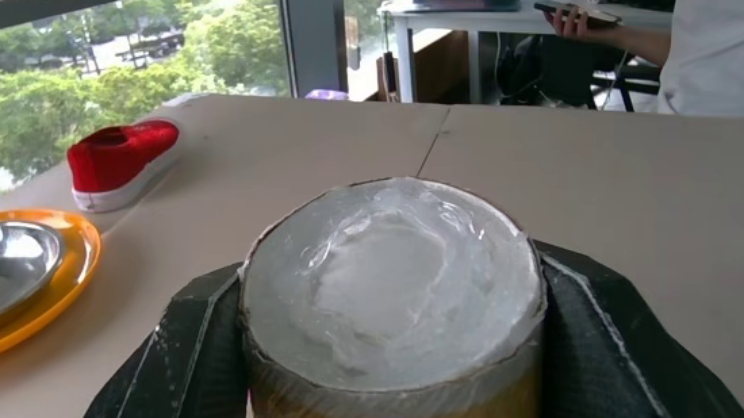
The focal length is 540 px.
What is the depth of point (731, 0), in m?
1.019
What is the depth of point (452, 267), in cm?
8.7
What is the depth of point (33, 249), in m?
0.458
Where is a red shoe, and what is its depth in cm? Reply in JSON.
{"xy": [125, 160], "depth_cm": 54.4}
